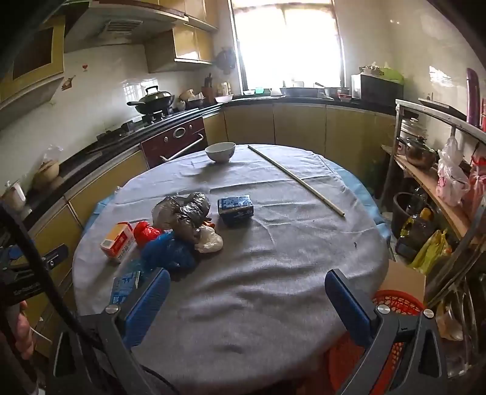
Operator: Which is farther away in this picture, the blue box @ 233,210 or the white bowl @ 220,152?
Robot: The white bowl
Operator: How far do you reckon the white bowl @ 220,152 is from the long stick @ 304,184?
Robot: 31 centimeters
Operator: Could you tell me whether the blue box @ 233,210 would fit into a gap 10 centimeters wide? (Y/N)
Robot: Y
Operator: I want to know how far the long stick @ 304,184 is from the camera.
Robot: 53 centimeters
